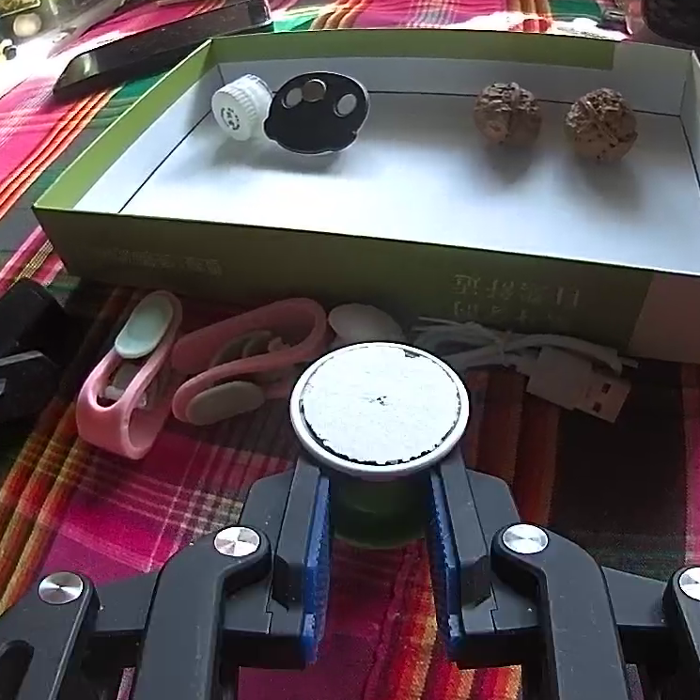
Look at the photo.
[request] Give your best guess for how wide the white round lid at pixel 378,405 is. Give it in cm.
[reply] Around 3.4 centimetres, I'd say.
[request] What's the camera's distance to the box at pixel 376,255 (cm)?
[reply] Looks like 15.1 centimetres.
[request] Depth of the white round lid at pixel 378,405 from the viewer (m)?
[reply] Close to 0.108 metres.
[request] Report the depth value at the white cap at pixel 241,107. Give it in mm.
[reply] Estimated at 243 millimetres.
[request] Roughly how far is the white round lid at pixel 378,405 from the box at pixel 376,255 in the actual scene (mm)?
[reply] Somewhere around 52 millimetres.
